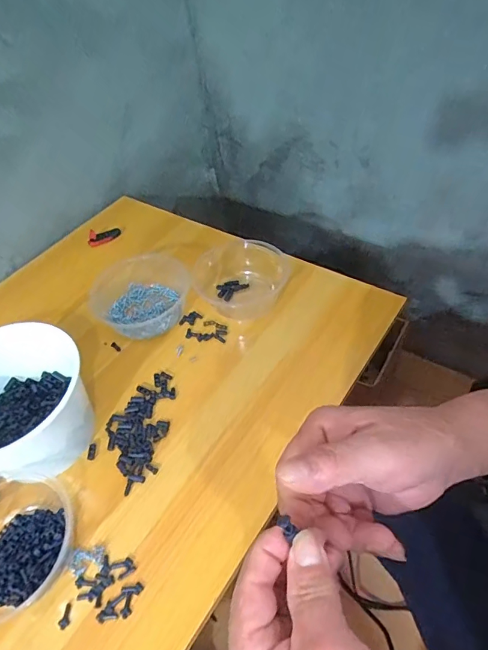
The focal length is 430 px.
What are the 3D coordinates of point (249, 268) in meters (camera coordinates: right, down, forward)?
(0.008, -0.087, 0.662)

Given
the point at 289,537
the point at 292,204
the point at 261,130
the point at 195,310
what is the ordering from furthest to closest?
the point at 292,204 → the point at 261,130 → the point at 195,310 → the point at 289,537

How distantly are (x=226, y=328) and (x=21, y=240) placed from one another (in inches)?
16.03

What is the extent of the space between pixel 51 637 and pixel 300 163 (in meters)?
0.88

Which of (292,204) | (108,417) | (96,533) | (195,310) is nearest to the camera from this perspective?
(96,533)

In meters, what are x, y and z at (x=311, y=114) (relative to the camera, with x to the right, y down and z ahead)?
(0.126, -0.398, 0.818)

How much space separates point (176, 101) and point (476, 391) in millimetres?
859

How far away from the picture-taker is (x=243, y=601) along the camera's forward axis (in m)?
0.21

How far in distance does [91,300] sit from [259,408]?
0.29 m

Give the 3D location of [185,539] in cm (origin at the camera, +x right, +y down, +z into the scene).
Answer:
(-6.0, 21.9, 44.2)

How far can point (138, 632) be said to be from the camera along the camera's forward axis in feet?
1.29

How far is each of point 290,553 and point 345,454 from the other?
0.06 metres

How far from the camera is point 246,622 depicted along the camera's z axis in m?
0.21

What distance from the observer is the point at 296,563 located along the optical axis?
22.4cm

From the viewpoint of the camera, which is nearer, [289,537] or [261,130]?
[289,537]

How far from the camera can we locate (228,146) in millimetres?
982

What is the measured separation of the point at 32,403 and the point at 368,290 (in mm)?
473

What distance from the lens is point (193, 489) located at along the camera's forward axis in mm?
471

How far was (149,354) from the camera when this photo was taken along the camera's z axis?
1.938ft

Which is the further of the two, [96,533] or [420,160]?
[420,160]

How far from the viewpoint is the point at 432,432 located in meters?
0.26

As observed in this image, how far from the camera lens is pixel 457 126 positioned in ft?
2.27
